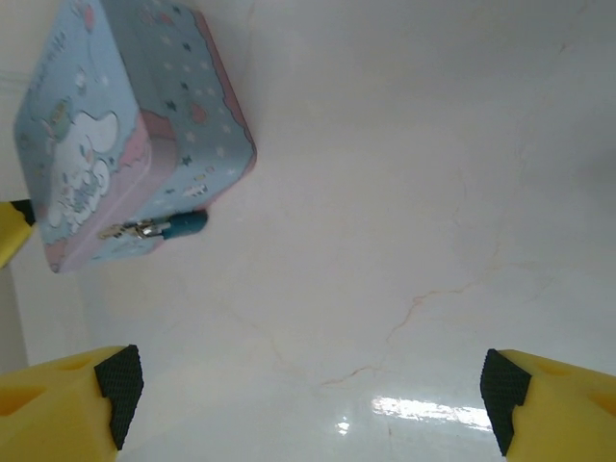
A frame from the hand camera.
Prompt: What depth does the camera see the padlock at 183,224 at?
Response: roughly 26.5 centimeters

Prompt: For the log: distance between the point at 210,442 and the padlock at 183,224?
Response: roughly 18.3 centimeters

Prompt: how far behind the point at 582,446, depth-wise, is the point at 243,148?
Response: roughly 16.7 centimeters

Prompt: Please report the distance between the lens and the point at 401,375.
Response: roughly 19.2 centimeters

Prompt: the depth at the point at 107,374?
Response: roughly 8.1 centimeters

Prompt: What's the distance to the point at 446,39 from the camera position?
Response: roughly 16.2 centimeters

